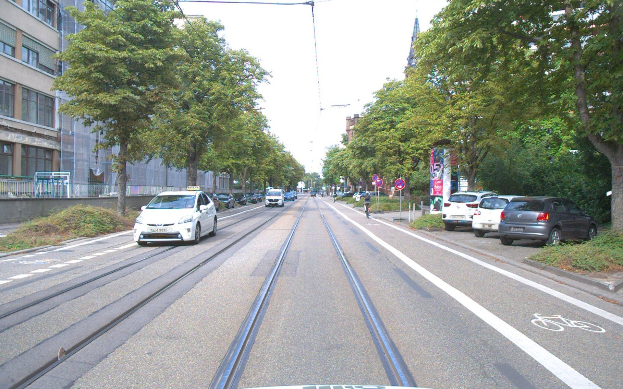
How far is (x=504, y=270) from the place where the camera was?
10.9 meters

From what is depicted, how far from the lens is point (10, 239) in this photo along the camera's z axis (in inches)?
637

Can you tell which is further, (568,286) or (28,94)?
(28,94)

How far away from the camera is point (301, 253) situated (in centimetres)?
1301

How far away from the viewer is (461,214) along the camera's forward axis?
21.4 metres

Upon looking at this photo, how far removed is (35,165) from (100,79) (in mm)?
28233

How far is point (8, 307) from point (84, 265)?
439 cm

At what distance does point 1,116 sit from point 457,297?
4432cm

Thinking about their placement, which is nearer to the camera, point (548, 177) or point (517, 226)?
point (517, 226)

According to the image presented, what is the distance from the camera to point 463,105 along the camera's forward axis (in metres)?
25.2

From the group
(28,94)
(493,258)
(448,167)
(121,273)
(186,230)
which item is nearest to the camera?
(121,273)

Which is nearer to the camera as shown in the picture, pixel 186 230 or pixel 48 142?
pixel 186 230

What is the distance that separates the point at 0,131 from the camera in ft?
120

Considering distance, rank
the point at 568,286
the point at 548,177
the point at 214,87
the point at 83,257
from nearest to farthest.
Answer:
the point at 568,286
the point at 83,257
the point at 548,177
the point at 214,87

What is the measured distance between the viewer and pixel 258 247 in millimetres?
14425

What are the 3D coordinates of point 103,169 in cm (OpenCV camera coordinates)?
(-2057, -202, 5060)

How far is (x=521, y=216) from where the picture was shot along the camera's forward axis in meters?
15.4

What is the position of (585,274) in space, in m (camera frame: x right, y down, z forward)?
(4.99, 1.47, 9.74)

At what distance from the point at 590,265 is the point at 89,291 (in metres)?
9.16

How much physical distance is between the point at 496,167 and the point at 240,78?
58.7 ft

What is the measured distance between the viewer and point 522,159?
3272cm

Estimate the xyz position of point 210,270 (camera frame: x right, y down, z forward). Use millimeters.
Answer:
(-2010, 1436, 9939)

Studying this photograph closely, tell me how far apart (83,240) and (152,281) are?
33.6 ft
